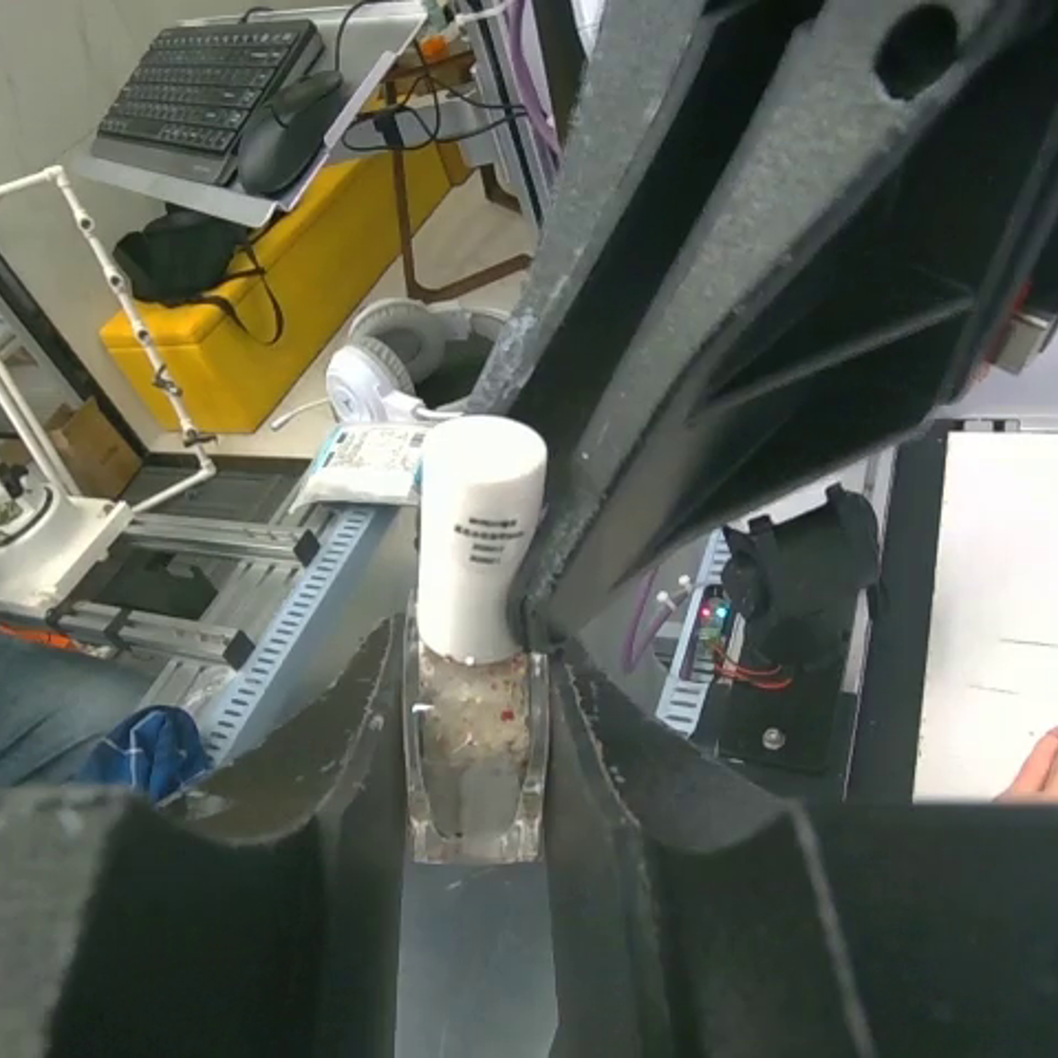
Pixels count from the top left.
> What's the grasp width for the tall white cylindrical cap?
1.4 cm
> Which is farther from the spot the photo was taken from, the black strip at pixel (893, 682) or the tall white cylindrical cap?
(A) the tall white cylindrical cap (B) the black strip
B
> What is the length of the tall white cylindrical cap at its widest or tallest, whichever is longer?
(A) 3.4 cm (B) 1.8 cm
A
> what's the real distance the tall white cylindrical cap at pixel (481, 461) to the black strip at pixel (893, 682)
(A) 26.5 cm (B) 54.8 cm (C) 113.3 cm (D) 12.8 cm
B
